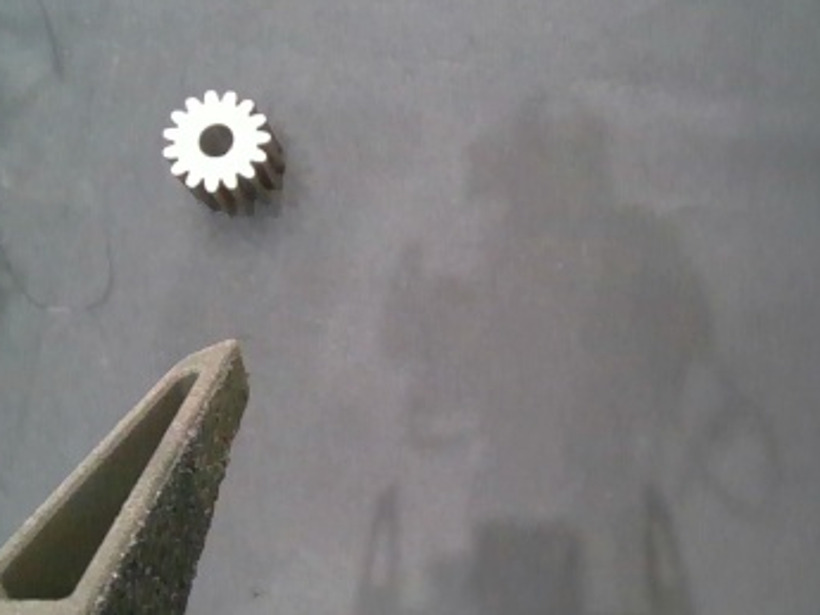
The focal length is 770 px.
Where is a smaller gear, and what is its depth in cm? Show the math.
Location: (219, 141)
Endpoints: (188, 188), (262, 114)
Apparent span = √((262 − 188)² + (188 − 114)²) = 105 px
Physical span ≈ 4.1 cm
Depth = focal length × physical span / apparent span = 770 × 4.1 / 105 = 30.1 cm
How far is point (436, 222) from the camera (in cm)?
32.4
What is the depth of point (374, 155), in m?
0.33
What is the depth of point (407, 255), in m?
0.32
